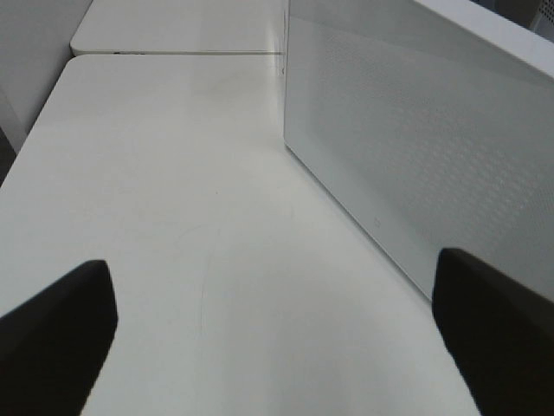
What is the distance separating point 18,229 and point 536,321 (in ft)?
1.684

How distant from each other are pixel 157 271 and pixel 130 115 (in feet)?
0.891

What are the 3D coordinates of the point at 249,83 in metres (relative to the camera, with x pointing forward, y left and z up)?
(0.669, 0.040, 0.165)

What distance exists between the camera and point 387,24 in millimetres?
328

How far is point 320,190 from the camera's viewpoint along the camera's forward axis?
1.692 ft

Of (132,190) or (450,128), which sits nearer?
(450,128)

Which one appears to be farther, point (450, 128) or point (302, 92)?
point (302, 92)

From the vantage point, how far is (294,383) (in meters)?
0.365

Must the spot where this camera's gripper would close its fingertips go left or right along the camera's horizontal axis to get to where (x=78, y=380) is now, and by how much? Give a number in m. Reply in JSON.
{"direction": "left", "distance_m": 0.046}

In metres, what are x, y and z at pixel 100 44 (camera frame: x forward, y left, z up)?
(0.741, 0.300, 0.248)

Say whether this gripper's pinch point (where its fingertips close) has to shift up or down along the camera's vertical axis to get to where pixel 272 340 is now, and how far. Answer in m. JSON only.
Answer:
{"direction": "down", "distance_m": 0.106}

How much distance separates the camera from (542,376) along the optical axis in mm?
78

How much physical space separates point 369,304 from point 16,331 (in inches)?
14.58

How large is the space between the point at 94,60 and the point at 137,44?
0.077m

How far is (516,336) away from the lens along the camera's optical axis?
86mm

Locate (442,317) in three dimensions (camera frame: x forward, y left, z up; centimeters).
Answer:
(11.8, -4.6, -3.5)

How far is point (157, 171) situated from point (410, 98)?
12.84 inches

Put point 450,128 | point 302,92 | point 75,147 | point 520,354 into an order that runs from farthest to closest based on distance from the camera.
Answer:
point 75,147
point 302,92
point 450,128
point 520,354

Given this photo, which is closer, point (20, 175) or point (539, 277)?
point (539, 277)

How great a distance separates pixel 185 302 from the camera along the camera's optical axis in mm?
415

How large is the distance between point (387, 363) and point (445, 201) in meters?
0.151

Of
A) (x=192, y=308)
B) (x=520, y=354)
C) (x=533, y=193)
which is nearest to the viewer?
(x=520, y=354)

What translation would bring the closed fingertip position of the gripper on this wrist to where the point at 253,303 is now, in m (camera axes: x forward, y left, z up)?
(0.293, 0.021, -0.079)

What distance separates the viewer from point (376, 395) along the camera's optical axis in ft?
1.179

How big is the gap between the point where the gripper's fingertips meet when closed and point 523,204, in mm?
230

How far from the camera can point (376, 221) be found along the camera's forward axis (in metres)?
0.444

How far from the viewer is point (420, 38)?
0.305 metres
